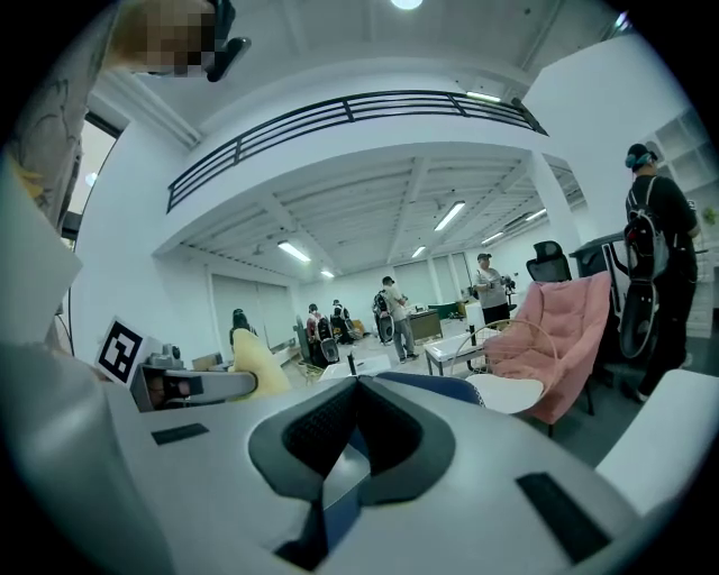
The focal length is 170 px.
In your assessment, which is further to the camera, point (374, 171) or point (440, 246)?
point (440, 246)

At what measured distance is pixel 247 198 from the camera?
1474 mm

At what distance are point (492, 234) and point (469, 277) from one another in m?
1.621

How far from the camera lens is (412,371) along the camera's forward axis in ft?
8.913

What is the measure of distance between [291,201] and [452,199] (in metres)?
2.893

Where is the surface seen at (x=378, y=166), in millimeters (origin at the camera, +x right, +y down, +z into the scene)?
(223, -1526, 1802)

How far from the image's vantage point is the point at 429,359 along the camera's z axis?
1.507 m

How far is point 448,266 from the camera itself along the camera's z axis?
5149 mm

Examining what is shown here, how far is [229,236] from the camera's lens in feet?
7.836

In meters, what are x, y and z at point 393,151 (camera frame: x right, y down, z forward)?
(0.321, -1.328, 1.322)

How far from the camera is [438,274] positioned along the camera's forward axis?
5.213m

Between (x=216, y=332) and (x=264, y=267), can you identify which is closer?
(x=216, y=332)

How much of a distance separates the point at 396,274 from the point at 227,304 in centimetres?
469.2

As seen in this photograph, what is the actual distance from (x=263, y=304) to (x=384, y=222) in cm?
389.1

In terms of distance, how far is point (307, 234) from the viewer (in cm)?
303.8

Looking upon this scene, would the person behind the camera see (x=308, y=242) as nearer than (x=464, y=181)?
No

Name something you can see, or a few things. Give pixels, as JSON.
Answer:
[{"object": "pink armchair", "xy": [561, 326]}]

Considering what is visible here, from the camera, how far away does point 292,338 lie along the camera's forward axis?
17.579ft
